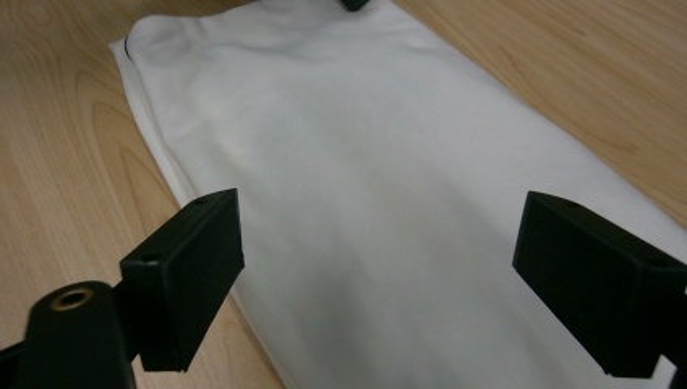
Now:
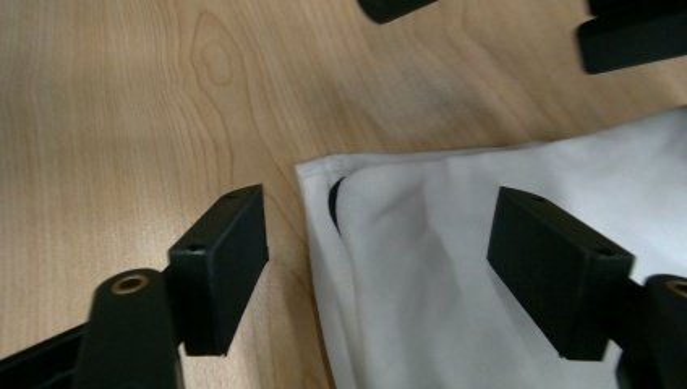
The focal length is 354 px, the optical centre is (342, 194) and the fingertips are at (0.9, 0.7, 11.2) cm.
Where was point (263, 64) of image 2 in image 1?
[74, 9]
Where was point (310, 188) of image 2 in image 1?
[117, 51]
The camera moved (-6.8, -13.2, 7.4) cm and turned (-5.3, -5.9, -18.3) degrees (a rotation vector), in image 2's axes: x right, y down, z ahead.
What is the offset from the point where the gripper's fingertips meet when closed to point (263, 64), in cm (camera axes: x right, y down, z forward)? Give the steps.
Same point in image 1: (74, 9)
Lens distortion: small
Corrected for the turn = (74, 9) rotated by (5.3, 5.9, 18.3) degrees = (187, -92)
Disparity in y = -92 − 64 = -156 px
Pixels from centre = -92 − 194 = -286 px
Depth = (focal length × move down − pixels from centre × move ahead) / disparity = (354 × (-13.2) − (-286) × 7.4) / (-156) = (-4672.8 − (-2116.4)) / (-156) = -2556.4 / (-156) = 16.4 cm
Right of the camera = (x − centre x) × depth / focal length = (263 − 342) × 16.4 / 354 = -3.7 cm
Down from the camera = (y − centre y) × depth / focal length = (64 − 194) × 16.4 / 354 = -6.0 cm
From the fingertips = (right, down, depth) − fingertips = (-3.7, -6.0, 16.4) − (0.9, 0.7, 11.2) = (-4.6, -6.7, 5.2) cm
Between the fingers? no
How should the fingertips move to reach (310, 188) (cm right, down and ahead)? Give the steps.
Same point in image 1: (117, 51)
Lens distortion: small
Corrected for the turn = (117, 51) rotated by (5.3, 5.9, 18.3) degrees = (215, -38)
Disparity in y = -38 − 188 = -226 px
Pixels from centre = -38 − 194 = -232 px
Depth = (focal length × move down − pixels from centre × move ahead) / disparity = (354 × (-13.2) − (-232) × 7.4) / (-226) = (-4672.8 − (-1716.8)) / (-226) = -2956 / (-226) = 13.1 cm
Right of the camera = (x − centre x) × depth / focal length = (310 − 342) × 13.1 / 354 = -1.2 cm
Down from the camera = (y − centre y) × depth / focal length = (188 − 194) × 13.1 / 354 = -0.2 cm
From the fingertips = (right, down, depth) − fingertips = (-1.2, -0.2, 13.1) − (0.9, 0.7, 11.2) = (-2.1, -0.9, 1.9) cm
Between the fingers? no
